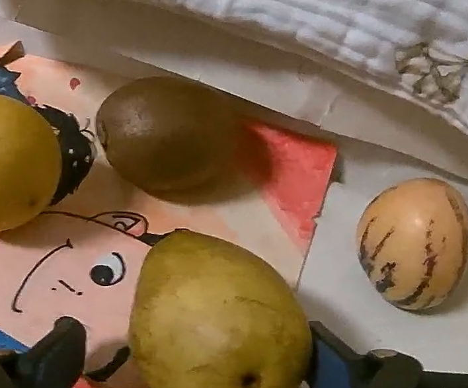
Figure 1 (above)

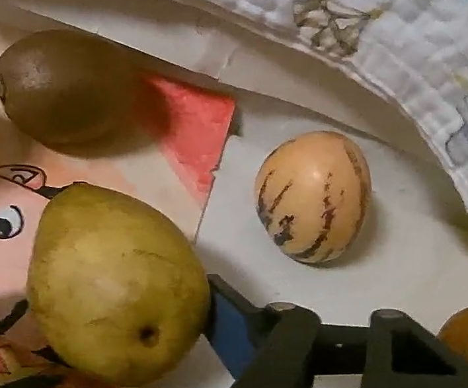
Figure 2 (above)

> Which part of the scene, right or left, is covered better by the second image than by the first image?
right
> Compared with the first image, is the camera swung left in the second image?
no
